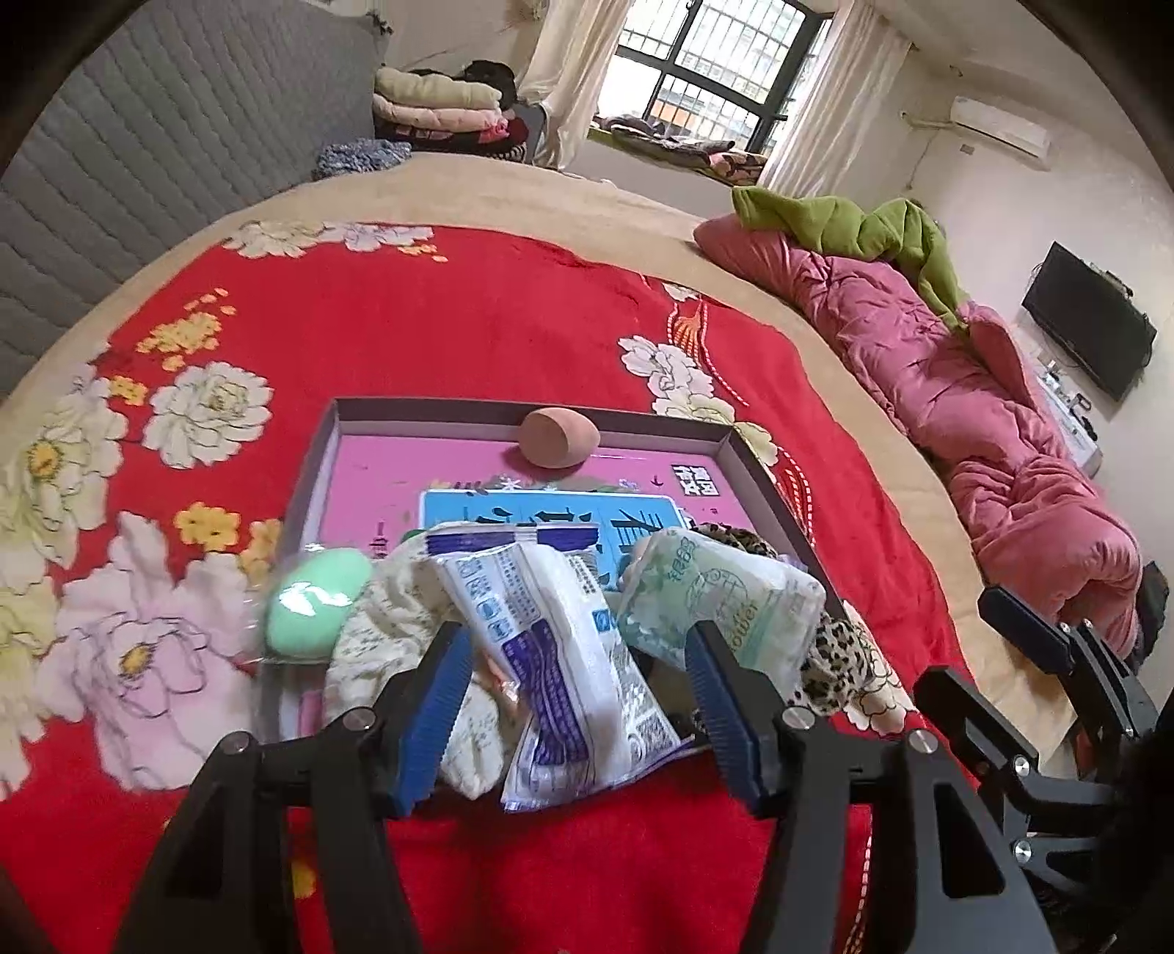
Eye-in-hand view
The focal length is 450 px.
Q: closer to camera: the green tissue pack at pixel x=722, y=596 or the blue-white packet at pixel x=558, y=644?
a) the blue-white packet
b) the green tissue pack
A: a) the blue-white packet
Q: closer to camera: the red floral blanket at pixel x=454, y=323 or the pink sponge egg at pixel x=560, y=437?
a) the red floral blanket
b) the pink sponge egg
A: b) the pink sponge egg
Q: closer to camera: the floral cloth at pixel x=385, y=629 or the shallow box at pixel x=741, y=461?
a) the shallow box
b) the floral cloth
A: b) the floral cloth
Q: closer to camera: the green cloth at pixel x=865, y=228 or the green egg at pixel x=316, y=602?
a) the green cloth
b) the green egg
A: b) the green egg
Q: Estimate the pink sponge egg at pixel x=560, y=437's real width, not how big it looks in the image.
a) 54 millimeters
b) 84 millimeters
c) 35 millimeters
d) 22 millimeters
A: a) 54 millimeters
